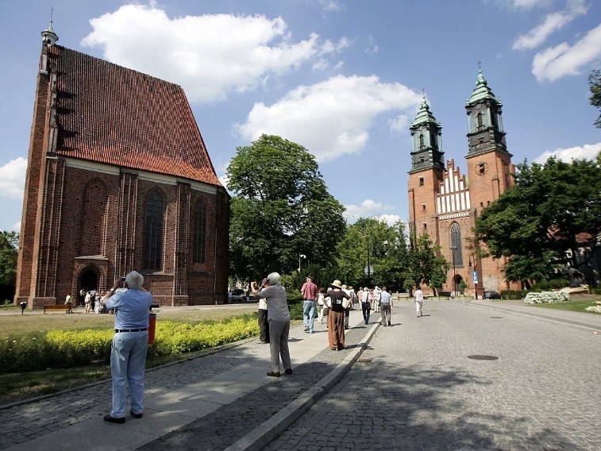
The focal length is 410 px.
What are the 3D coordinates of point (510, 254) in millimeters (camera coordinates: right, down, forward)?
(22550, 3124, 44714)

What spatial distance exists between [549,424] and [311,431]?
2823 millimetres

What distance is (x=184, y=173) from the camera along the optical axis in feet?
114

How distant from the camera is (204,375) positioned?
7416 millimetres

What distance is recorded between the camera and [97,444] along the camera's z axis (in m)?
4.04

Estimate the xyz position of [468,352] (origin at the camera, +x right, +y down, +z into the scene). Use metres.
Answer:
(4.09, 3.12, 10.12)

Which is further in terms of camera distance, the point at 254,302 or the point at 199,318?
the point at 254,302

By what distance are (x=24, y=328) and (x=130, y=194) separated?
1798cm

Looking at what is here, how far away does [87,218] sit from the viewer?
96.0ft

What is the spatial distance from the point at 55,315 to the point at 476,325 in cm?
2045

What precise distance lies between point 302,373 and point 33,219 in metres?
28.8

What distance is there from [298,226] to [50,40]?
84.3ft

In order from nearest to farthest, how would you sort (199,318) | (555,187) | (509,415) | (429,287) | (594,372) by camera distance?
1. (509,415)
2. (594,372)
3. (199,318)
4. (555,187)
5. (429,287)

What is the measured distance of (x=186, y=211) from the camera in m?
34.1

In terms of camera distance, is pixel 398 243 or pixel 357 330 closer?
pixel 357 330

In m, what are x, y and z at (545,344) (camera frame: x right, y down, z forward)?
(6.72, 3.28, 11.41)

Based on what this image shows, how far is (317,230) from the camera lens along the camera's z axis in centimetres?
3639

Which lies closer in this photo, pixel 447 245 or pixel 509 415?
pixel 509 415

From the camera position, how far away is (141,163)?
107ft

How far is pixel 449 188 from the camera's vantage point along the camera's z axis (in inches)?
2448

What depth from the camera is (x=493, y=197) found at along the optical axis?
5663cm

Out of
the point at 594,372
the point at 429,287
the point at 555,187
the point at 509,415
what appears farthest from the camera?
the point at 429,287

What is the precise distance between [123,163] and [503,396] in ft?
102
